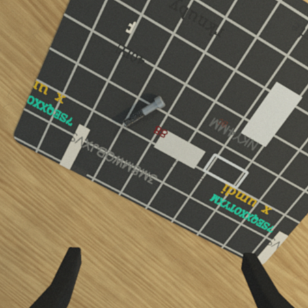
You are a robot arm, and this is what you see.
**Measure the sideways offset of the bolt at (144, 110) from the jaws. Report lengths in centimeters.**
1.1 centimetres left

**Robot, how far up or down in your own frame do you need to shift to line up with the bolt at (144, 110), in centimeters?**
4.4 centimetres up

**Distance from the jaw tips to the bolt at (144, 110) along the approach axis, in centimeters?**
18.2 centimetres

